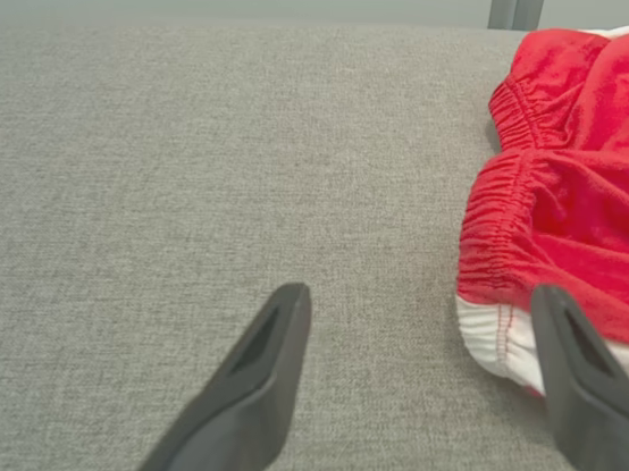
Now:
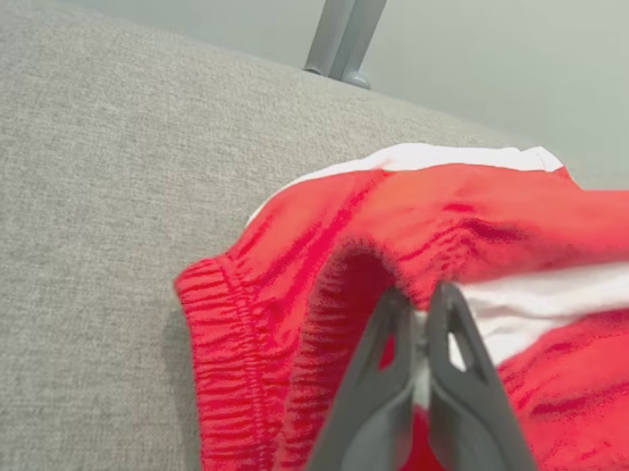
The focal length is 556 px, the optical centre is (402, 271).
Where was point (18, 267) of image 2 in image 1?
[312, 167]
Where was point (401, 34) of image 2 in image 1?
out of view
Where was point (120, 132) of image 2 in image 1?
[357, 83]
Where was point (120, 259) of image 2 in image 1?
[376, 157]
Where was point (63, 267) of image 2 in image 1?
[340, 164]
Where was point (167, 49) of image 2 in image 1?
[376, 28]
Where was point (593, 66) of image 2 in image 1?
out of view
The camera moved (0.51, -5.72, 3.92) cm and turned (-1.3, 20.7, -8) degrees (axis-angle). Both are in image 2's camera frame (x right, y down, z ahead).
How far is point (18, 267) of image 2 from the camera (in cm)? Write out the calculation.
In image 1: (312, 167)
Lens distortion: too large to triangulate
Estimated depth: about 16.2 cm
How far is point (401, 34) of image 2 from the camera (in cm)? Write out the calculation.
In image 1: out of view, so can't triangulate
Estimated depth: about 63.5 cm
